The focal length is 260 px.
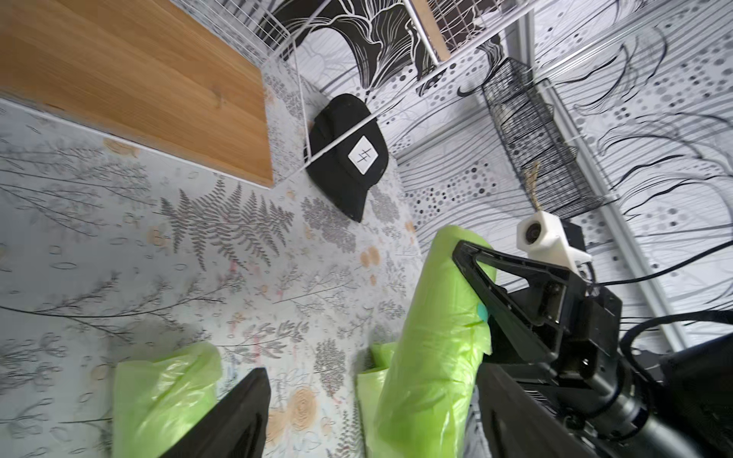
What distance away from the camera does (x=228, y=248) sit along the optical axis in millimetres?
273

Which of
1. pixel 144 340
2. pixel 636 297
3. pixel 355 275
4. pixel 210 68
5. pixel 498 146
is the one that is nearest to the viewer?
pixel 144 340

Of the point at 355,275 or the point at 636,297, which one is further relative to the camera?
the point at 636,297

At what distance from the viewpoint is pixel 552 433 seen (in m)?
0.062

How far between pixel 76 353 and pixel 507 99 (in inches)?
33.59

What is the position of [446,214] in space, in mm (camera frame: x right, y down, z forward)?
(240, -48, 825)

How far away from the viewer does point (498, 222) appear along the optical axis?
746 mm

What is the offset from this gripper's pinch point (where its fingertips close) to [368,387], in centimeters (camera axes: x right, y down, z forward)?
(-0.4, 14.5, 24.7)

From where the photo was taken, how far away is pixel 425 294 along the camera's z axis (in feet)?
0.600

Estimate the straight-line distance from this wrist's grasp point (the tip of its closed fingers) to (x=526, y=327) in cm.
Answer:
12.0

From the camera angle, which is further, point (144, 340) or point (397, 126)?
point (397, 126)

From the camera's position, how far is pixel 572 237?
0.229 m

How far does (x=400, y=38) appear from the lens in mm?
539

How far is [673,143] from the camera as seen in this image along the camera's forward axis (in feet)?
1.800

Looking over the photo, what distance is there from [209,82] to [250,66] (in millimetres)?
91

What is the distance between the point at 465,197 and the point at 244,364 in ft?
2.373

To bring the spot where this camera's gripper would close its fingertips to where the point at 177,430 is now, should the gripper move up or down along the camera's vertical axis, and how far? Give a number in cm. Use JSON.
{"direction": "down", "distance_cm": 6.9}

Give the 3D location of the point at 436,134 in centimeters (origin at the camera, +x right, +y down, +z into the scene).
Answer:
(21.7, -29.9, 86.0)

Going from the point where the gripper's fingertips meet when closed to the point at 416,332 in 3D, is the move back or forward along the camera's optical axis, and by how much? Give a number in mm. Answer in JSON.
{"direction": "forward", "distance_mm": 77}

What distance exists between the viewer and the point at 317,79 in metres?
0.564

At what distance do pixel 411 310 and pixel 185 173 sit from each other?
255mm

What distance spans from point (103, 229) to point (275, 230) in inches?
6.33

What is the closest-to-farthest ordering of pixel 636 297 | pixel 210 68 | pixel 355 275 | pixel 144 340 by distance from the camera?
1. pixel 144 340
2. pixel 210 68
3. pixel 355 275
4. pixel 636 297

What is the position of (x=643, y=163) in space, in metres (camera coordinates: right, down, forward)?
(0.606, -0.140, 0.572)

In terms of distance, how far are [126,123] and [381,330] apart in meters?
0.416

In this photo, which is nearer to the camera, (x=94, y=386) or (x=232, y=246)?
(x=94, y=386)

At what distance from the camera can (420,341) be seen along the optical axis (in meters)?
0.168
